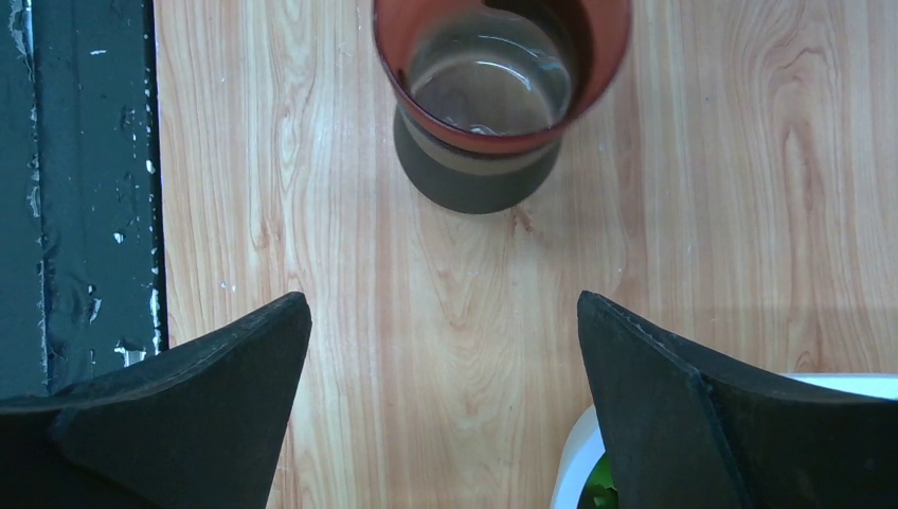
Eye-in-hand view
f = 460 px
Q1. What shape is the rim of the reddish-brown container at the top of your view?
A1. round

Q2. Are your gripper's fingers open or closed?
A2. open

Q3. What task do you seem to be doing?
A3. I seem to be reaching toward a reddish-brown cup-like container on the table, perhaps to pick it up.

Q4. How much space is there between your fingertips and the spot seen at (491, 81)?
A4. 15.8 cm

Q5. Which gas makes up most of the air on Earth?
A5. nitrogen

